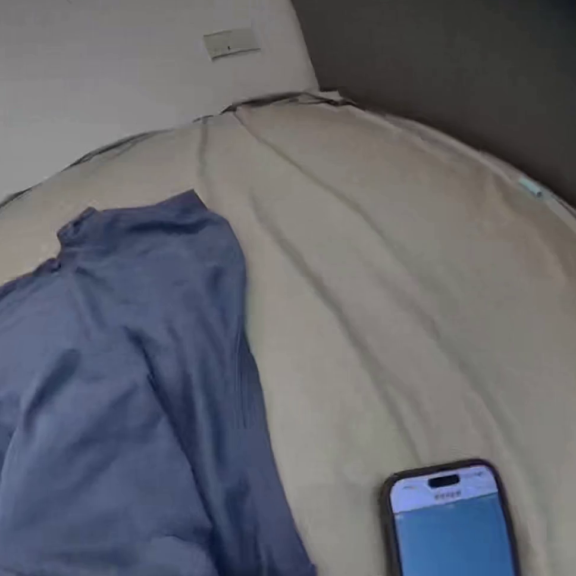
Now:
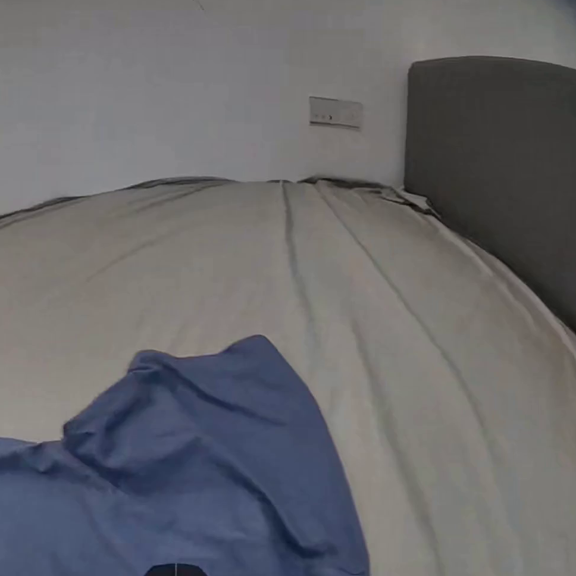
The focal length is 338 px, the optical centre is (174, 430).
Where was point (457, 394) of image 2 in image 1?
[346, 214]
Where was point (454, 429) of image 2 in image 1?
[343, 236]
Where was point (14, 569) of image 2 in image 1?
[1, 429]
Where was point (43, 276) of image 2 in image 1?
[6, 255]
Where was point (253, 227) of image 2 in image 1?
[171, 160]
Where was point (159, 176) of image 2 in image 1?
[92, 148]
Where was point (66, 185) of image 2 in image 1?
[13, 183]
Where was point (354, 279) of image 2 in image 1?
[254, 167]
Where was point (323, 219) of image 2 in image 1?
[234, 134]
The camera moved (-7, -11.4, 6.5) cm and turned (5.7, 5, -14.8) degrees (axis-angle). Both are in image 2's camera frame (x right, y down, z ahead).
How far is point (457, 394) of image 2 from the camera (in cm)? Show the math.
Match in image 1: (346, 214)
Lens distortion: too large to triangulate
Depth ~ 25.4 cm
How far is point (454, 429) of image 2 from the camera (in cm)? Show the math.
Match in image 1: (343, 236)
Lens distortion: too large to triangulate
Depth ~ 23.2 cm
